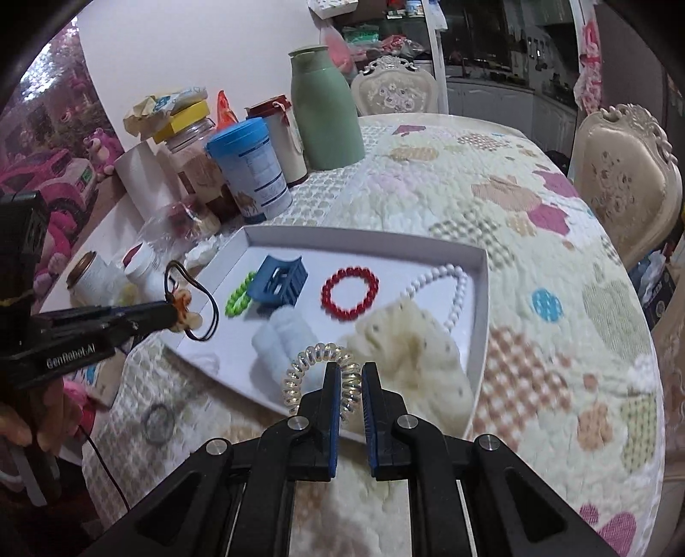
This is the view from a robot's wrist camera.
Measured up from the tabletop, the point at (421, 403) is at 0.047 meters.
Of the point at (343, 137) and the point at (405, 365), the point at (343, 137) is higher.
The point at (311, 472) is 0.140 meters above the tabletop.
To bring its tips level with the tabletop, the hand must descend 0.096 meters.
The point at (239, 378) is 0.000 meters above the tabletop.
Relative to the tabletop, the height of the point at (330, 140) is 0.065 meters.
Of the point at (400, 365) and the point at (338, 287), the point at (400, 365) is higher.
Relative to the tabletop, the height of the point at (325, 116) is 0.119 meters.
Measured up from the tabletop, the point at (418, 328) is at 0.037 meters.
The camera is 0.218 meters above the tabletop.
